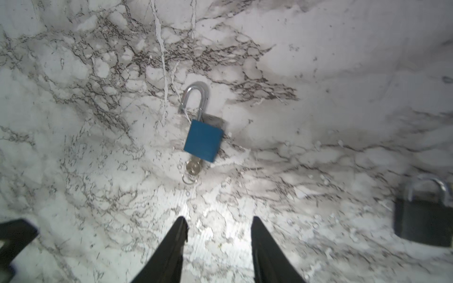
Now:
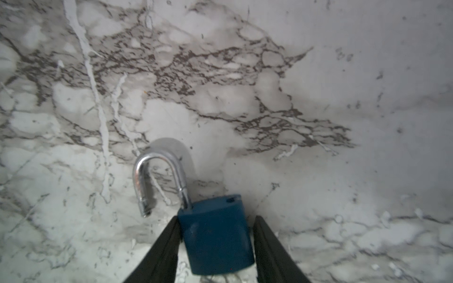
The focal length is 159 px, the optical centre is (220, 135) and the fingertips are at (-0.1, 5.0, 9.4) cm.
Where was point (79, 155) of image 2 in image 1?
[153, 101]
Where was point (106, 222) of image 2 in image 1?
[161, 137]
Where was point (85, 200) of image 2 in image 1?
[153, 124]
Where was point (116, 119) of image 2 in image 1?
[172, 83]
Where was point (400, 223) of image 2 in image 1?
[327, 149]
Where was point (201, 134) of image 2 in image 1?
[212, 91]
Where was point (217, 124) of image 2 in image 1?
[221, 86]
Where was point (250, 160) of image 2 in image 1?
[237, 106]
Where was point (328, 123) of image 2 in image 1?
[283, 86]
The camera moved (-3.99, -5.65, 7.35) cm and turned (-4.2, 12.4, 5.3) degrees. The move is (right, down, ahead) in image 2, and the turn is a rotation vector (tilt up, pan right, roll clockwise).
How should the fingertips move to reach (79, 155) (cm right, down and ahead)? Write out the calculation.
In image 1: (153, 101)
Lens distortion: small
Without the rotation = (153, 101) rotated by (4.2, -12.4, -5.3) degrees = (102, 92)
Parallax in y = 92 − 155 = -63 px
Pixels from centre = 92 − 135 = -43 px
Depth = (focal length × move down − pixels from centre × move ahead) ÷ parallax = (159 × (-5.65) − (-43) × 7.35) ÷ (-63) = (-898.35 − (-316.05)) ÷ (-63) = -582.3 ÷ (-63) = 9.2 cm
Right of the camera = (x − centre x) × depth ÷ focal length = (79 − 220) × 9.2 ÷ 159 = -8.2 cm
Down from the camera = (y − centre y) × depth ÷ focal length = (155 − 135) × 9.2 ÷ 159 = 1.2 cm
Offset = (right, down, depth) − fingertips = (-8.2, 1.2, 9.2) − (-0.1, 5.0, 9.4) = (-8.1, -3.8, -0.2) cm
Would closing now pinch that exact spot? no
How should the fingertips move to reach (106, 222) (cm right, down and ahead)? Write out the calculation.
In image 1: (161, 137)
Lens distortion: small
Without the rotation = (161, 137) rotated by (4.2, -12.4, -5.3) degrees = (118, 133)
Parallax in y = 133 − 222 = -89 px
Pixels from centre = 133 − 135 = -2 px
Depth = (focal length × move down − pixels from centre × move ahead) ÷ parallax = (159 × (-5.65) − (-2) × 7.35) ÷ (-89) = (-898.35 − (-14.7)) ÷ (-89) = -883.65 ÷ (-89) = 9.9 cm
Right of the camera ≈ -7.1 cm
Down from the camera ≈ 5.1 cm
Offset = (right, down, depth) − fingertips = (-7.1, 5.1, 9.9) − (-0.1, 5.0, 9.4) = (-7.0, 0.1, 0.5) cm
Would closing now pinch that exact spot? no
